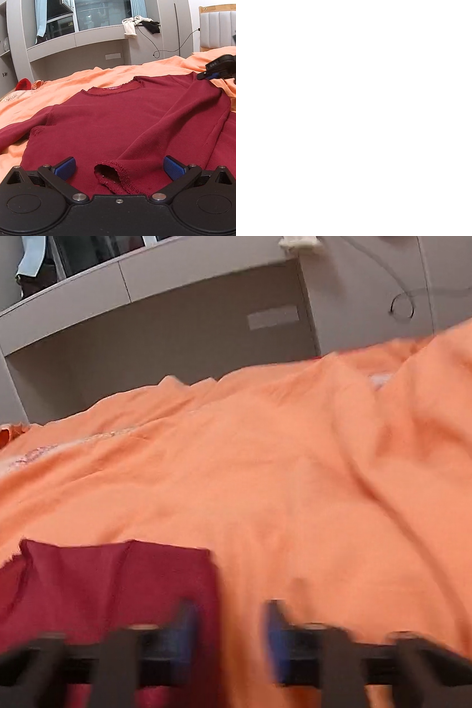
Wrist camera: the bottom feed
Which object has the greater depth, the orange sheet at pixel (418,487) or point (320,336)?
It's point (320,336).
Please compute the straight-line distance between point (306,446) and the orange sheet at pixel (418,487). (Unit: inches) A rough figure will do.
That's roughly 5 inches.
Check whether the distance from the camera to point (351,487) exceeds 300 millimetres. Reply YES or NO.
NO
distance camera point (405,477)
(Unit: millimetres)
208 millimetres, roughly.
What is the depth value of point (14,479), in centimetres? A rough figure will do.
About 48 centimetres from the camera.
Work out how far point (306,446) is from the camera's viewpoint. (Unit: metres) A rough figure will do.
Around 0.32 metres.
